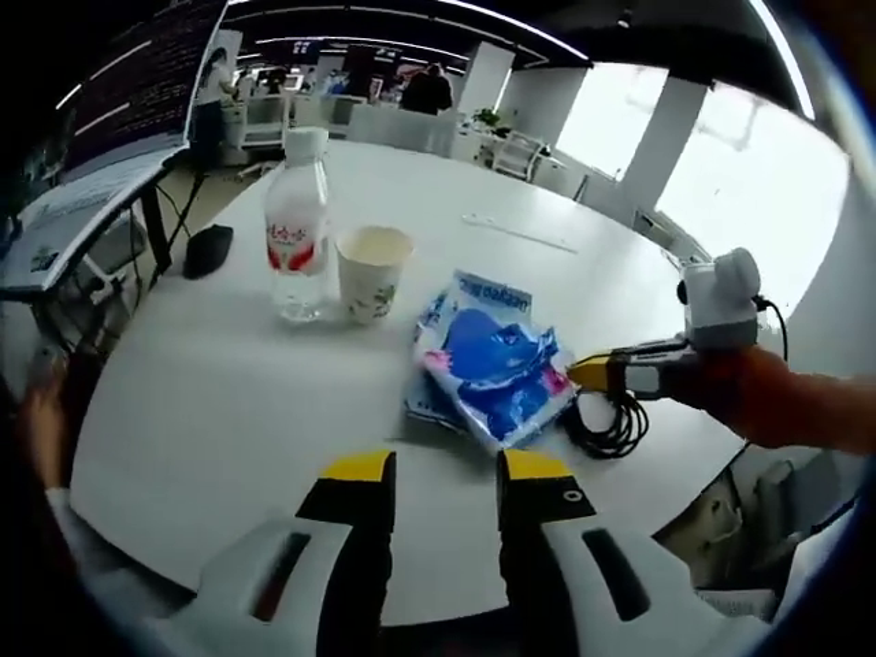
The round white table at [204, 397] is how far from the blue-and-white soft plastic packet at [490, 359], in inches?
9.9

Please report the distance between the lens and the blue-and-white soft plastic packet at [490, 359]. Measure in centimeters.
25.6

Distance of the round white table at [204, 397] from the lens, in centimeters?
16.7

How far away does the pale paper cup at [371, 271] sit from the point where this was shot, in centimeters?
22.2

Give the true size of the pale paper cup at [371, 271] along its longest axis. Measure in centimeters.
9.0

